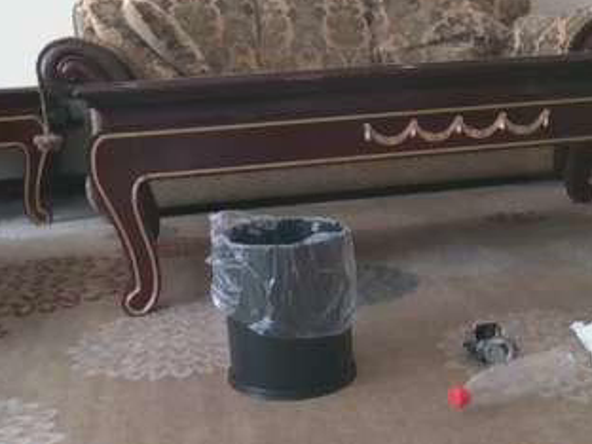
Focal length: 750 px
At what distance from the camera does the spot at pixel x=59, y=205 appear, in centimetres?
324.8 centimetres
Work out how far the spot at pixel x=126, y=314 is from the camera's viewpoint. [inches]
66.6 inches
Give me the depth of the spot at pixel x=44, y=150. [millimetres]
2757 millimetres
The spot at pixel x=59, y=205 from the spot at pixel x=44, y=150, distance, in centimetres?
53.7 centimetres
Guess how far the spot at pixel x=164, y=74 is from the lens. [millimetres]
2814 millimetres
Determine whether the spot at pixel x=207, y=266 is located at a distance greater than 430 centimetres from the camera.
no
